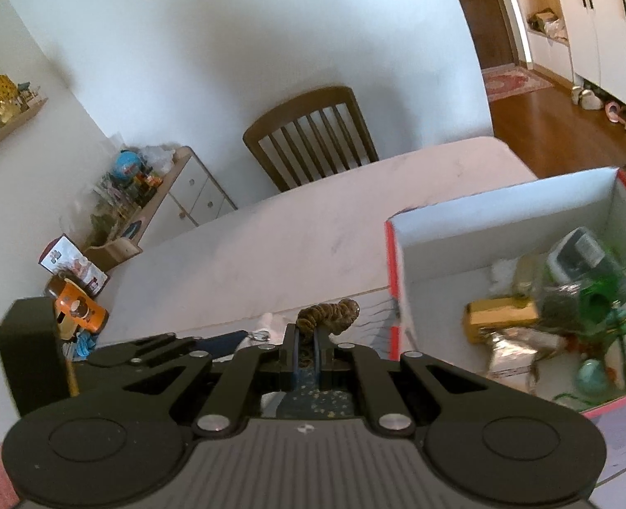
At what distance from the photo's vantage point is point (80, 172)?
0.866 metres

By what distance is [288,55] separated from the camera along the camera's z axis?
0.873 metres

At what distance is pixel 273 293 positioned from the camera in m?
0.423

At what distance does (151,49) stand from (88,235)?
0.687 m

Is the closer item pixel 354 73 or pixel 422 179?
pixel 422 179

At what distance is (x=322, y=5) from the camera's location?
0.744 meters

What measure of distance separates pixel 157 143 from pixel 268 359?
114.1 centimetres

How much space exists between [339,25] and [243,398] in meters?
1.061

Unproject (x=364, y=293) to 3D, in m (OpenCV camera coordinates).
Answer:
(0.062, 0.047, 0.369)

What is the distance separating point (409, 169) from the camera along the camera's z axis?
1.596 ft

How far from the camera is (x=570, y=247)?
225 mm

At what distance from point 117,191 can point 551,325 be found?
1.160 metres

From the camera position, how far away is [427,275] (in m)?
0.327

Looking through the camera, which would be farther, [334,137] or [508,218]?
[334,137]

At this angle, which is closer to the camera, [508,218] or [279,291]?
[508,218]

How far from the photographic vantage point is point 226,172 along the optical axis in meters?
1.177

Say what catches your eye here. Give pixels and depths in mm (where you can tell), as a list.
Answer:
- gold packet (500, 317): 244 mm
- hair tie (330, 312)
- box (393, 272): 250 mm
- black block (31, 354)
- orange toy (81, 313)
- grey case (580, 251)

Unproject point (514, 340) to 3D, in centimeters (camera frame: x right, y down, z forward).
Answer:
(17.8, 7.4, 22.3)
